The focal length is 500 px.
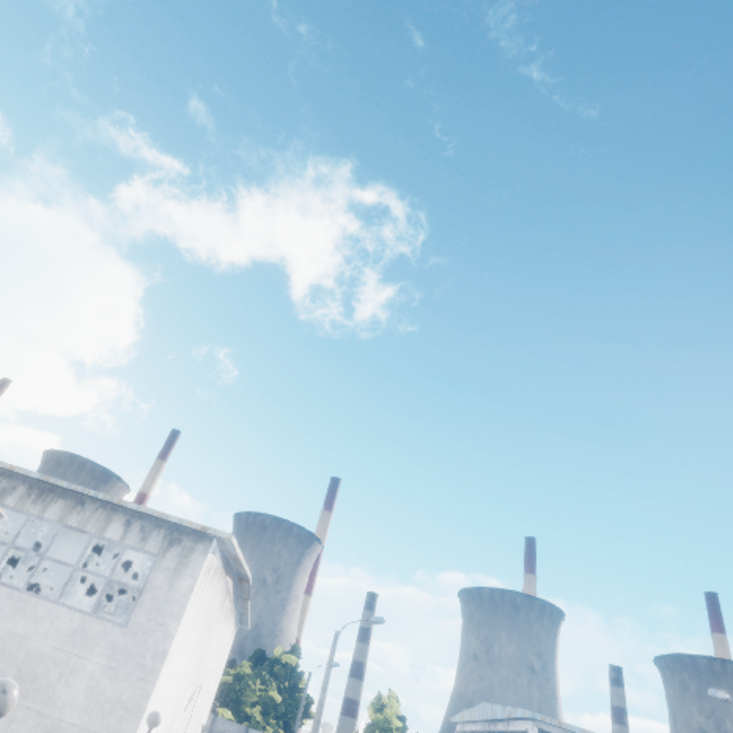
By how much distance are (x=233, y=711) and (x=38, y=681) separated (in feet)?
116

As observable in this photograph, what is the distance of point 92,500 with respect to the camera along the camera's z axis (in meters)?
15.9

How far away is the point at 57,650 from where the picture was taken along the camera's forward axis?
1350 cm

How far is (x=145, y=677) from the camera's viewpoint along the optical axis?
13.6m

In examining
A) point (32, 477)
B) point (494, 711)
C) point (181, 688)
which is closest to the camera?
point (32, 477)

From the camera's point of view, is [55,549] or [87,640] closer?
[87,640]

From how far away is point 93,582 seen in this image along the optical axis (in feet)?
89.6

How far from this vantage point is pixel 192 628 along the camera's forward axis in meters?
16.4

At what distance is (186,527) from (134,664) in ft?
12.4

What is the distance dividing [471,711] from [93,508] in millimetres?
31274

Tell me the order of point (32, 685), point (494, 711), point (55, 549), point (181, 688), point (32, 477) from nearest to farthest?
point (32, 685), point (32, 477), point (181, 688), point (55, 549), point (494, 711)

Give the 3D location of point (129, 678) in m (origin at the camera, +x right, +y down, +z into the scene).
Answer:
(-6.51, 8.45, 13.49)

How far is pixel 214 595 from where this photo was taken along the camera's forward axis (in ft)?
61.5

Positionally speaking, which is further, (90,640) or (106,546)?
(106,546)

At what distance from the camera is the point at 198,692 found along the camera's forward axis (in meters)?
21.3

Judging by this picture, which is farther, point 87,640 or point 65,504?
point 65,504

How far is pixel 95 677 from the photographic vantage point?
13.4 meters

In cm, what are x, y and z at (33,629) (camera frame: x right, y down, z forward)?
(-943, 741, 1365)

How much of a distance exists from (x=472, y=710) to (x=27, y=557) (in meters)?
30.1

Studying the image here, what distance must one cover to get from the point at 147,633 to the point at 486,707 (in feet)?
88.8

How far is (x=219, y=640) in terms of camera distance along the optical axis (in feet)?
75.9

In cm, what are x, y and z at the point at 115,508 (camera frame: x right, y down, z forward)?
(-825, 463, 1586)

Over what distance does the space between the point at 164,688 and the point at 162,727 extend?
2.46 m
